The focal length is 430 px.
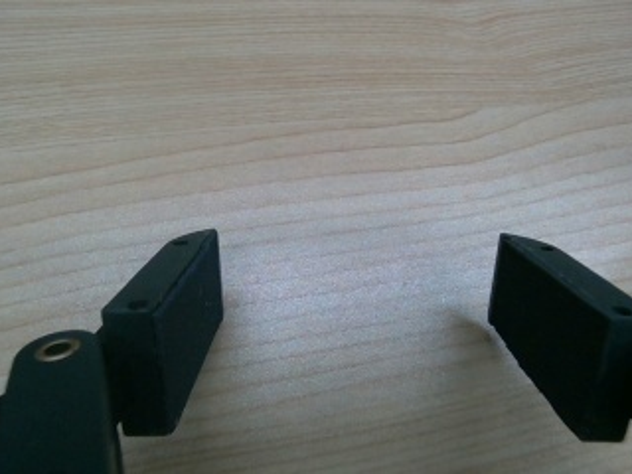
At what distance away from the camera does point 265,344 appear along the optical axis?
0.342 ft

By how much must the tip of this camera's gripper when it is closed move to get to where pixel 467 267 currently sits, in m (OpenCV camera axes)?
(0.032, 0.001, 0.003)

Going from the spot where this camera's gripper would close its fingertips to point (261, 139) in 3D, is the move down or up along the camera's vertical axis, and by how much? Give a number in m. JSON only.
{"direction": "up", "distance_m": 0.039}

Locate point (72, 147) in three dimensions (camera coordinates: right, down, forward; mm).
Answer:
(-75, -28, 131)

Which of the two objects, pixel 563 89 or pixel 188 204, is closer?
pixel 188 204

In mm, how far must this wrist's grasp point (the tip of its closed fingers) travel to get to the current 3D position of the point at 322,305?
13

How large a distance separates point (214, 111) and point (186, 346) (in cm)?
9.0

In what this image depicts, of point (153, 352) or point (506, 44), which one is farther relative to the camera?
point (506, 44)

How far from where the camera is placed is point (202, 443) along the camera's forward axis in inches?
3.66

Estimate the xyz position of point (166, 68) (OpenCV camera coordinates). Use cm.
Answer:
(-5.3, -5.9, 15.0)

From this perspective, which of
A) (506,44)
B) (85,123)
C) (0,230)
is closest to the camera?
(0,230)

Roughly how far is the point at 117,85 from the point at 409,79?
0.101 m

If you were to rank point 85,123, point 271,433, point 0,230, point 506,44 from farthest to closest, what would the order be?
point 506,44
point 85,123
point 0,230
point 271,433

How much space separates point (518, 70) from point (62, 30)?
170mm

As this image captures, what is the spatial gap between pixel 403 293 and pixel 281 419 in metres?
0.044

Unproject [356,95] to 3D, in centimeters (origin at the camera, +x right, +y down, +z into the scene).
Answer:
(1.4, -4.9, 14.8)

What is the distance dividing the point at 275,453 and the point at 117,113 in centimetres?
11.3

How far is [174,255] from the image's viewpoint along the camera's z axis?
0.080 meters

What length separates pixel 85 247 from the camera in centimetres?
11.5

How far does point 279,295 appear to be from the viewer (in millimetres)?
111

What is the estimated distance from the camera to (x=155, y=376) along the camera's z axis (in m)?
0.066

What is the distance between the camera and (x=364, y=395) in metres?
0.099

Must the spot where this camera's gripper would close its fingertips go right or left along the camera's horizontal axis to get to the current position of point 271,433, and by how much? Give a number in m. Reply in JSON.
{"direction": "left", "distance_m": 0.019}

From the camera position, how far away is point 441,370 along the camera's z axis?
10.3cm

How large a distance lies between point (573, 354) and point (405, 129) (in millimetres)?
91

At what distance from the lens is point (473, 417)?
3.86 inches

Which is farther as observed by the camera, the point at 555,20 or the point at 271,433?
the point at 555,20
